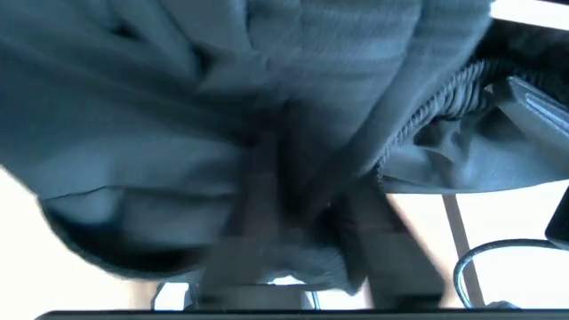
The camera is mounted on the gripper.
Say the depth of the spot at pixel [546, 290]. Answer in centimetres. No need to be exact. 115 cm
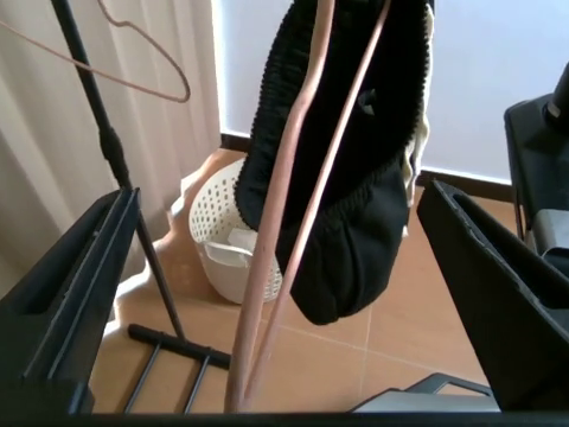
Say the depth of the spot at pixel [528, 176]. Answer in centimetres. No need to be exact. 47 cm
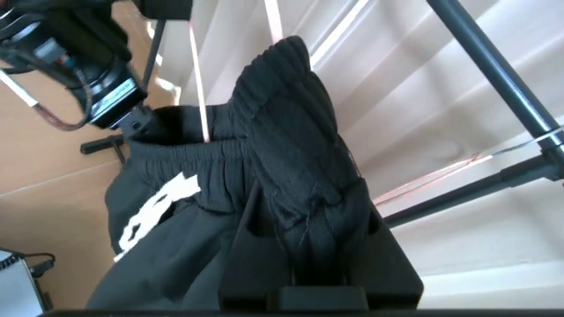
Say the depth of the spot at pixel [16, 234]. Answer in centimetres. No need to be exact. 95 cm
